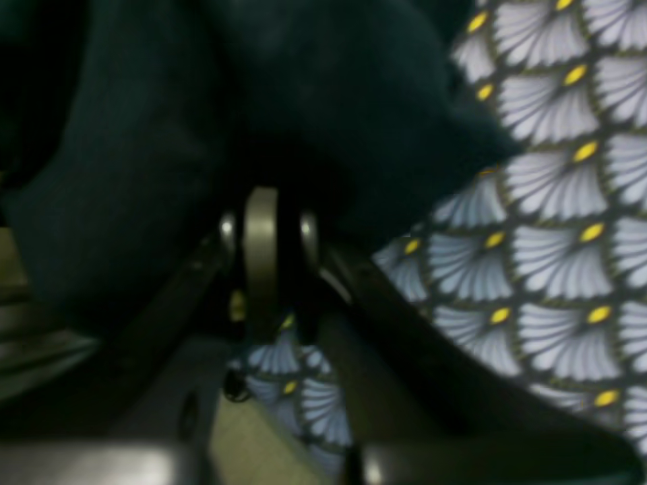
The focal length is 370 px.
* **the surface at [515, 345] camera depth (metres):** 0.137
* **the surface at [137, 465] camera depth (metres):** 0.034
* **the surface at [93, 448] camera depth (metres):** 0.034
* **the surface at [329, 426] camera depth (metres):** 0.151
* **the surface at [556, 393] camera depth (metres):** 0.133
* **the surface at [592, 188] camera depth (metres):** 0.132
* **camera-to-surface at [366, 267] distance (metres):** 0.085
